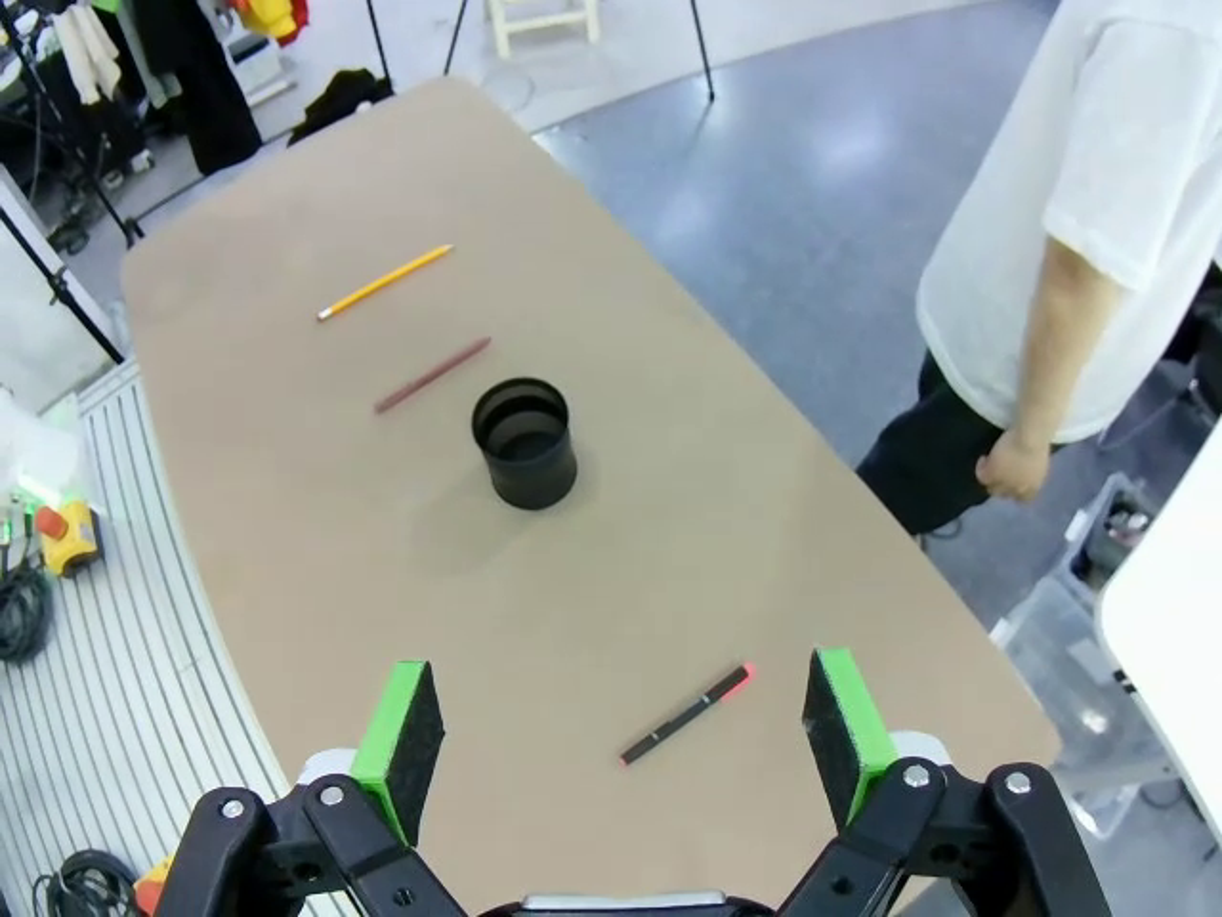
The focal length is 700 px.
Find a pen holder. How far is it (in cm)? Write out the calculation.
Location: (520, 419)
Opposite edges: (505, 383), (553, 504)
Size in the image = sqrt((553 - 505)^2 + (504 - 383)^2) = 130 px
Real size ≈ 11.7 cm
Depth = focal length * real size / size in the image = 700 * 11.7 / 130 = 63.0 cm
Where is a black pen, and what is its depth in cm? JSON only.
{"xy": [739, 677], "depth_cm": 56.0}
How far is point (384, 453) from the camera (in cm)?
66.9
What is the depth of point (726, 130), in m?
2.26
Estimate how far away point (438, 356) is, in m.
0.71
